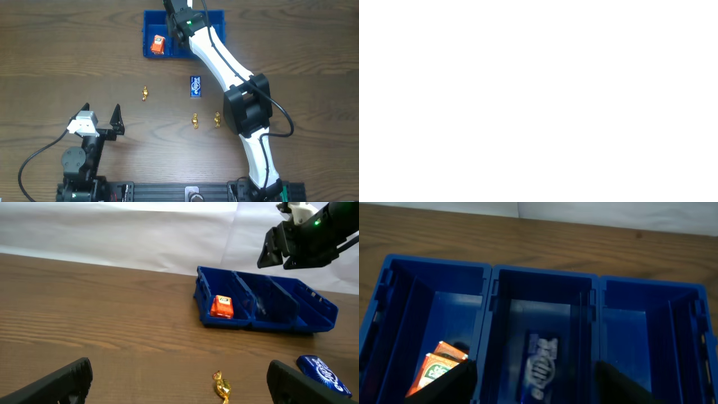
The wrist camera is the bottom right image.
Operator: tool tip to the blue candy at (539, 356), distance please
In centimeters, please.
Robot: 10.8 centimeters
